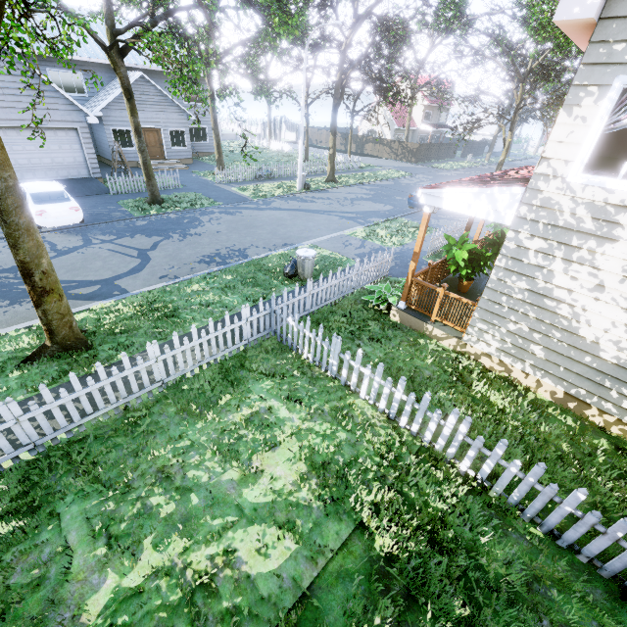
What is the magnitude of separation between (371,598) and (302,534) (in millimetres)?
1060

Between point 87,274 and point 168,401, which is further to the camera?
point 87,274

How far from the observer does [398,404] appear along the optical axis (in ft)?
18.4

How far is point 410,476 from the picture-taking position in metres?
4.96

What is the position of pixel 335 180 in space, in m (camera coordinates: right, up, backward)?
(1.75, 10.52, -24.84)

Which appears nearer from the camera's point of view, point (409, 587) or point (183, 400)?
point (409, 587)

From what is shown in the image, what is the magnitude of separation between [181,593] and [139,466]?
6.25 ft

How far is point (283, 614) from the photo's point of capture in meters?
3.40

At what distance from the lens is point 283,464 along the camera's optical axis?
5016 mm

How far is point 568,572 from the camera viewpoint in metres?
4.02

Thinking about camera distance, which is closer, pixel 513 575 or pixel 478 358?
pixel 513 575

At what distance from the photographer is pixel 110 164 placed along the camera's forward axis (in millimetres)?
23000

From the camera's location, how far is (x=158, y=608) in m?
3.51

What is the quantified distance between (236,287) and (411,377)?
19.3 ft

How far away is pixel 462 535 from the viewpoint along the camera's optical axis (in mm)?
4355

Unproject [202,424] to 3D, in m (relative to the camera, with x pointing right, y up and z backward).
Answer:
(-1.92, -1.92, -5.42)

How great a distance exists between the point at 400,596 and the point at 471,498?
5.85 feet

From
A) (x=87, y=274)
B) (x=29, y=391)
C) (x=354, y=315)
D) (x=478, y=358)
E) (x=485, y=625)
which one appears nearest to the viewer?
(x=485, y=625)

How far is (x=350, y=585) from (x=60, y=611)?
3250mm

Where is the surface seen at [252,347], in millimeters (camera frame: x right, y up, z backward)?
(-1451, -801, -7430)

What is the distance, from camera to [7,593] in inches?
139

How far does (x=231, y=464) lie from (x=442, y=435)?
3425mm

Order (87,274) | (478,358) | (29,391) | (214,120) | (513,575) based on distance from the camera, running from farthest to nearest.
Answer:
(214,120) > (87,274) > (478,358) > (29,391) > (513,575)
